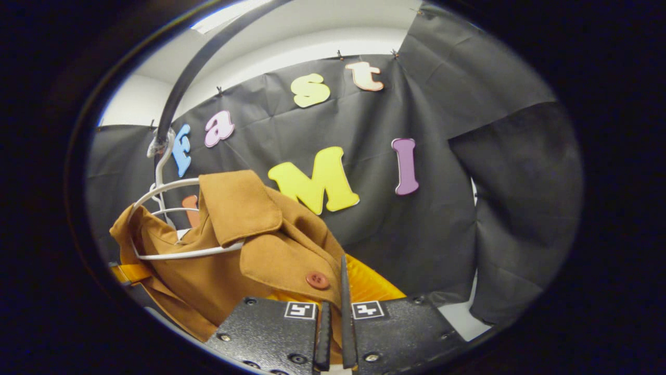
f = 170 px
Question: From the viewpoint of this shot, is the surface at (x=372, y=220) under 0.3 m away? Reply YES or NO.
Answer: NO

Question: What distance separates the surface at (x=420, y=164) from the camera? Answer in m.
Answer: 0.752 m

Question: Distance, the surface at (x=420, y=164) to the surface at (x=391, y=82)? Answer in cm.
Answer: 60.3 cm

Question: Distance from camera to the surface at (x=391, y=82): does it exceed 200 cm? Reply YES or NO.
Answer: NO

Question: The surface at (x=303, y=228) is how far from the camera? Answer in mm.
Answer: 173 mm

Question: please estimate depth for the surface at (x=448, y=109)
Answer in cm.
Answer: 59.6 cm

